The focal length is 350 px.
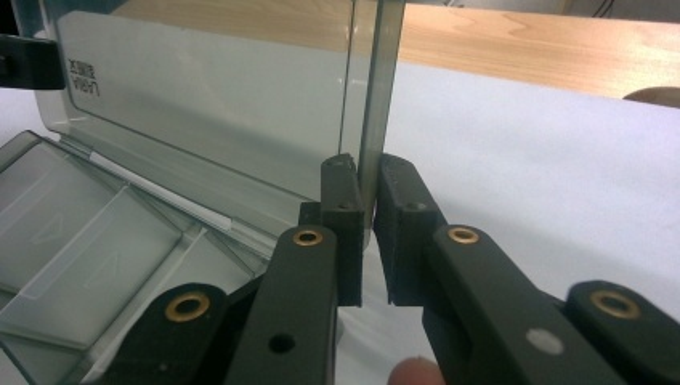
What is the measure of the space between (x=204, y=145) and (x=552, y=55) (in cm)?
21.8

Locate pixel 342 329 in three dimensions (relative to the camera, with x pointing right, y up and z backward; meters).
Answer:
(0.001, -0.051, -0.130)

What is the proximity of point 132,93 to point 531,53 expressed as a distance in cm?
23.7

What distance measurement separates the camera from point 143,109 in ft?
0.55

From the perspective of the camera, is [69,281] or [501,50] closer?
[69,281]

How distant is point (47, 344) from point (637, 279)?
0.21 metres

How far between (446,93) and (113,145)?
179mm

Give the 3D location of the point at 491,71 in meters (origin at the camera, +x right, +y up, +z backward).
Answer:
(0.098, 0.078, -0.225)

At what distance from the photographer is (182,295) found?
0.06 m

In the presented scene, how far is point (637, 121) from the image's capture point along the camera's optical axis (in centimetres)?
15.5

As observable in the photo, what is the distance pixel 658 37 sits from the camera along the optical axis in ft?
0.69

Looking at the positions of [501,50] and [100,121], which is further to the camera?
[501,50]

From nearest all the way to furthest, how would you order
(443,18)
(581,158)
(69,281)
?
1. (69,281)
2. (581,158)
3. (443,18)

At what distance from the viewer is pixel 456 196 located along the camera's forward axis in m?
0.15

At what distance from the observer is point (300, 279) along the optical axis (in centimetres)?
5.9

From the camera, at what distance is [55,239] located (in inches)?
6.49

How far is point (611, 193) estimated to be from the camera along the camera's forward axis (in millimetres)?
139
